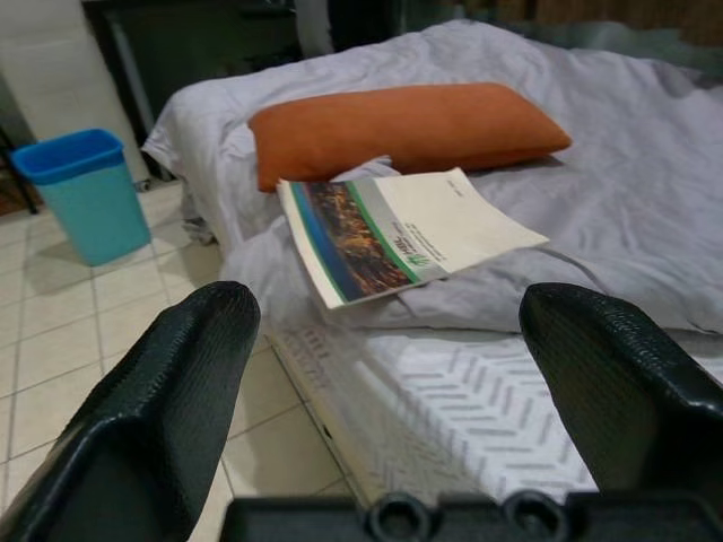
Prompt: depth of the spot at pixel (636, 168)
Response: Close to 73.6 centimetres.

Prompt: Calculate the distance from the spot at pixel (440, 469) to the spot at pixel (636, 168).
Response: Estimated: 58.3 centimetres.

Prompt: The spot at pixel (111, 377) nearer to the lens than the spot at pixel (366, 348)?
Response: Yep

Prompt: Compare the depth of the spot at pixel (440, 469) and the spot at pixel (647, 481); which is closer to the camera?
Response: Looks like the spot at pixel (647, 481).

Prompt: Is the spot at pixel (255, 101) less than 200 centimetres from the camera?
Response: Yep

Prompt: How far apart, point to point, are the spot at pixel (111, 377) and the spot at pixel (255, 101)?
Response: They're about 112.3 centimetres apart.

